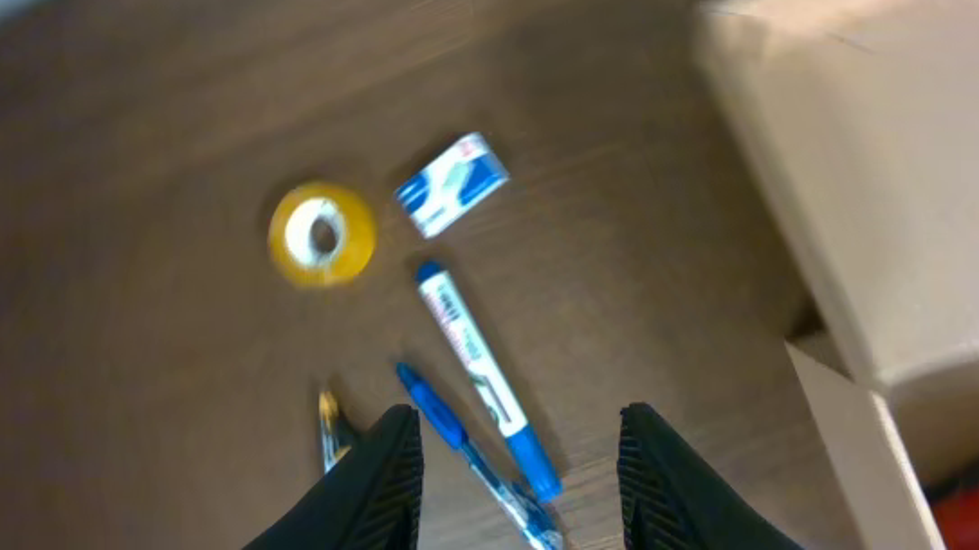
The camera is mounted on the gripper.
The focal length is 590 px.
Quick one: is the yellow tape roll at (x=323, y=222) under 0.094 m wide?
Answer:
yes
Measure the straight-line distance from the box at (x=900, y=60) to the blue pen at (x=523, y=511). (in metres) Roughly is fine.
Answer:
~0.27 m
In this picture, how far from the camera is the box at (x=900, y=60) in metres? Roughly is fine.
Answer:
~0.22 m
